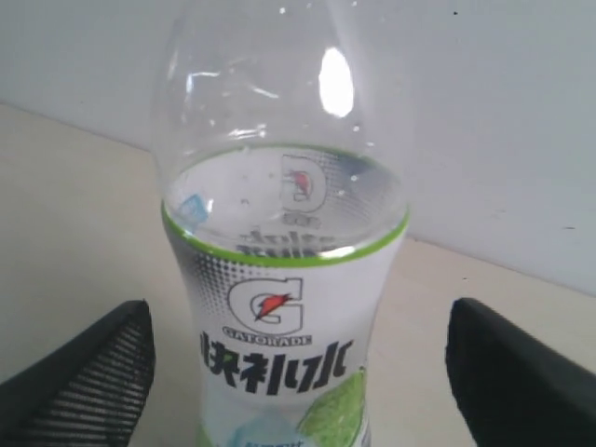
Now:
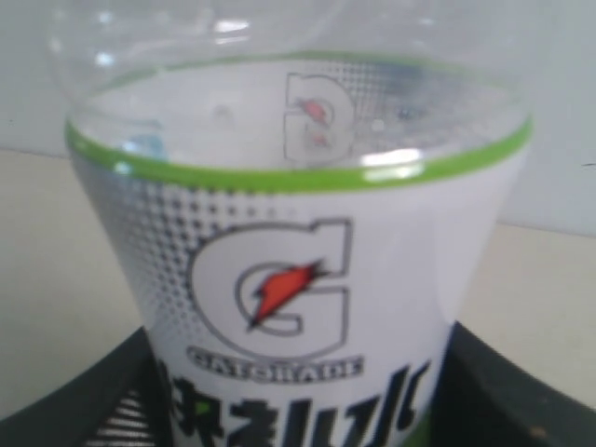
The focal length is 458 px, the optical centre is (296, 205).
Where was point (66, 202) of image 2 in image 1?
[125, 178]
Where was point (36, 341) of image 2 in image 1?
[102, 292]
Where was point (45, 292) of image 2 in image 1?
[108, 254]
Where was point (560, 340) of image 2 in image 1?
hidden
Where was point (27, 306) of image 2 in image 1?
[94, 263]
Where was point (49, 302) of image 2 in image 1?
[112, 262]
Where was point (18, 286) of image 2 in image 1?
[85, 245]
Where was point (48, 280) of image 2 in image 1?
[111, 244]
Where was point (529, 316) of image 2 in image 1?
hidden
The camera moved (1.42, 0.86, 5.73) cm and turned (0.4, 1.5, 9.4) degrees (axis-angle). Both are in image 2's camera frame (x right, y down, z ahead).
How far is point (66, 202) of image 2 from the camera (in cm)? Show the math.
Same point in image 1: (125, 178)
Lens distortion: small
Without the rotation = (125, 178) rotated by (-0.4, -1.5, -9.4) degrees = (109, 210)
Parallax in x = 109 − 66 = 43 px
Pixels from centre = 109 − 296 = -187 px
Depth = (focal length × move right − pixels from centre × move ahead) / parallax = (458 × 1.42 − (-187) × 5.73) / 43 = (650.36 − (-1071.51)) / 43 = 1721.87 / 43 = 40.0 cm
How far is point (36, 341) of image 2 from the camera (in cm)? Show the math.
Same point in image 1: (102, 292)
Lens distortion: small
Without the rotation = (102, 292) rotated by (-0.4, -1.5, -9.4) degrees = (105, 328)
Parallax in x = 105 − 36 = 69 px
Pixels from centre = 105 − 296 = -191 px
Depth = (focal length × move right − pixels from centre × move ahead) / parallax = (458 × 1.42 − (-191) × 5.73) / 69 = (650.36 − (-1094.43)) / 69 = 1744.79 / 69 = 25.3 cm
